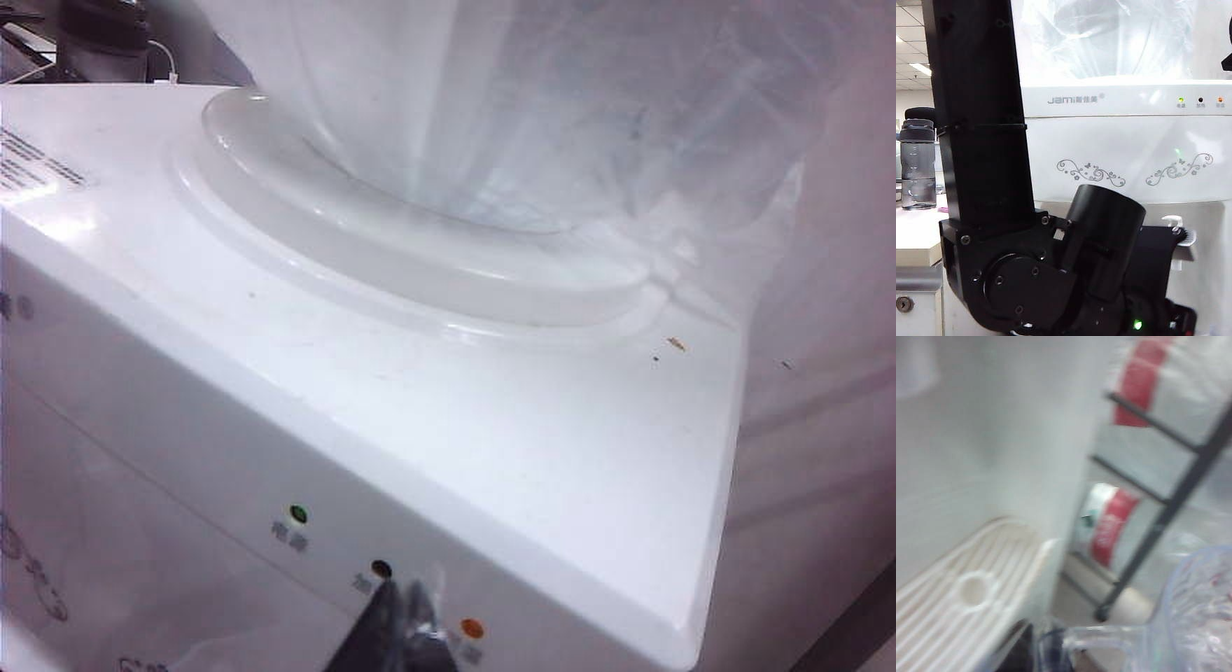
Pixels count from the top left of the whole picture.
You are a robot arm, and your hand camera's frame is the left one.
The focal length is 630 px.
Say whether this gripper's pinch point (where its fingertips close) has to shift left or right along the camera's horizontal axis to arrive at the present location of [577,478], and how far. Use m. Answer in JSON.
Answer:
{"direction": "right", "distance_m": 0.039}

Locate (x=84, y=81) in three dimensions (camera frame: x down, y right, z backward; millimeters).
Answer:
(-218, -321, -552)

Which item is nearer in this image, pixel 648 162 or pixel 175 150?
pixel 648 162

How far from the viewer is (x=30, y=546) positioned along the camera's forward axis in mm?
207

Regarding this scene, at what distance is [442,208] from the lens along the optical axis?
0.693 feet

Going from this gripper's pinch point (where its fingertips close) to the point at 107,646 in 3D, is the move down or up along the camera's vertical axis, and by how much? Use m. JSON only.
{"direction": "down", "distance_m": 0.063}

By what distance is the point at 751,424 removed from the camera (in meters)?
0.400

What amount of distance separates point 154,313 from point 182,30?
0.863 metres

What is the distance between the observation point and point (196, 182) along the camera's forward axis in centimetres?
22.0

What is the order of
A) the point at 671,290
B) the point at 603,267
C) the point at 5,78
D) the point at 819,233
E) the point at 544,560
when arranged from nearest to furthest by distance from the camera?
the point at 544,560 → the point at 603,267 → the point at 671,290 → the point at 819,233 → the point at 5,78

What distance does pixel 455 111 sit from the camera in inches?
6.47

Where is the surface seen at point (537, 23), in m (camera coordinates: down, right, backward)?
(-0.070, 0.019, -0.145)

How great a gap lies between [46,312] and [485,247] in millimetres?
126

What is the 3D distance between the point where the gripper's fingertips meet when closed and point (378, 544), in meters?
0.049

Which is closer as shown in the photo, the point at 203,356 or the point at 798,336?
the point at 203,356

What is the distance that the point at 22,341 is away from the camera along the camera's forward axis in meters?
0.176

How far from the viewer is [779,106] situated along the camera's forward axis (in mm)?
173

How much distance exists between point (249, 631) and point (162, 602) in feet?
0.106

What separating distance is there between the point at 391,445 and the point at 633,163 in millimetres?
101

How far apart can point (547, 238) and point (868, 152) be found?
0.213 meters

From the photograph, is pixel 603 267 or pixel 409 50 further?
pixel 603 267

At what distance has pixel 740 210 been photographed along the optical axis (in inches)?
8.24

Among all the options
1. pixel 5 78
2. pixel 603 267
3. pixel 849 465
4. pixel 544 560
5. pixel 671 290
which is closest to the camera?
pixel 544 560

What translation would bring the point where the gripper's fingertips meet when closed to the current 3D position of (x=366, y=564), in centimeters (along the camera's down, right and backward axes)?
(1.6, -1.2, -5.1)

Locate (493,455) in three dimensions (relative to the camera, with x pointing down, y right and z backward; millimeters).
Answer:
(29, 9, -154)

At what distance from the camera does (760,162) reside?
190mm

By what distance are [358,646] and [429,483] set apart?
0.060 metres
